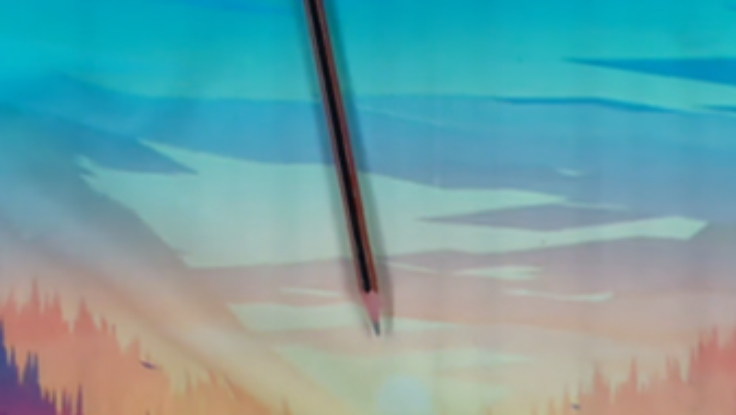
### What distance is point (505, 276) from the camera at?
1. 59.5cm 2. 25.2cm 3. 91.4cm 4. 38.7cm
4

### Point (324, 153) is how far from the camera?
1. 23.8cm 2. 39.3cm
2

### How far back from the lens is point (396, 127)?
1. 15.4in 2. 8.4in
1

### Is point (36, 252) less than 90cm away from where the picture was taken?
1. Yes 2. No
1

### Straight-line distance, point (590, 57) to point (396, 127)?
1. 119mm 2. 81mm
2

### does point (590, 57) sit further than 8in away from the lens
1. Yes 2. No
1

